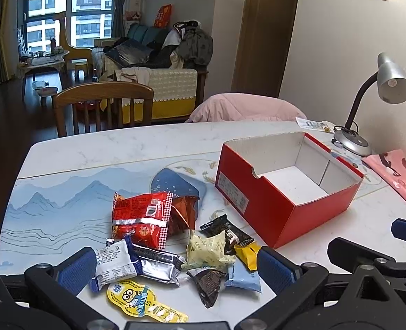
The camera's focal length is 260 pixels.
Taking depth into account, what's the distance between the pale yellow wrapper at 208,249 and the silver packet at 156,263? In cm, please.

roughly 8.0 cm

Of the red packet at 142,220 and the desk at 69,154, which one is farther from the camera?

the desk

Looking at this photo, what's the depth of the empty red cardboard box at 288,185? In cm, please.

roughly 62.7 cm

